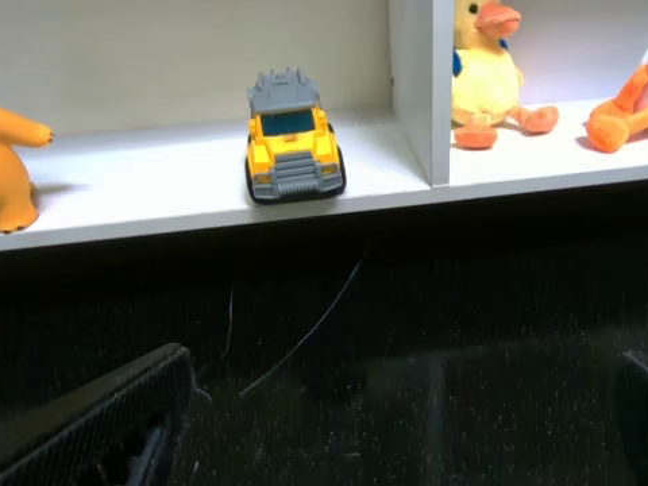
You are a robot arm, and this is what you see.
Which is the far one, the yellow truck or the plush duck?
The plush duck.
To grasp the yellow truck, what opening width is needed? [centimetres]
5.5cm.
Please estimate how far the plush duck at (486, 66) lies from the yellow truck at (293, 139). [centimetres]
17.4cm.
